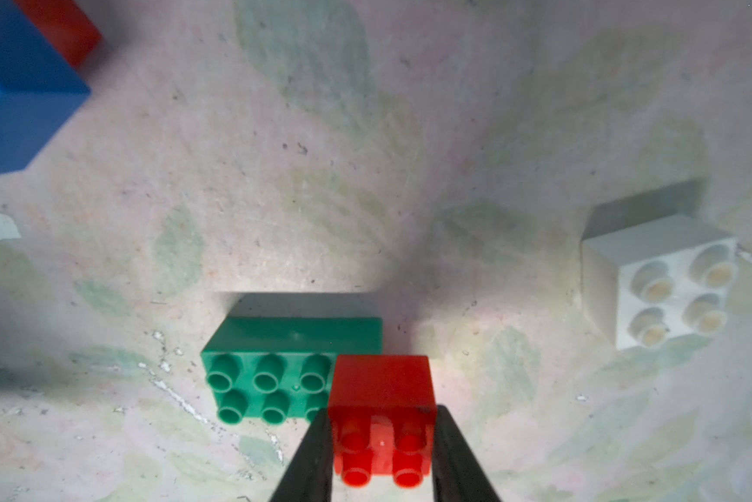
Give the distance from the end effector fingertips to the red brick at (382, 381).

My estimate: 0.6 inches.

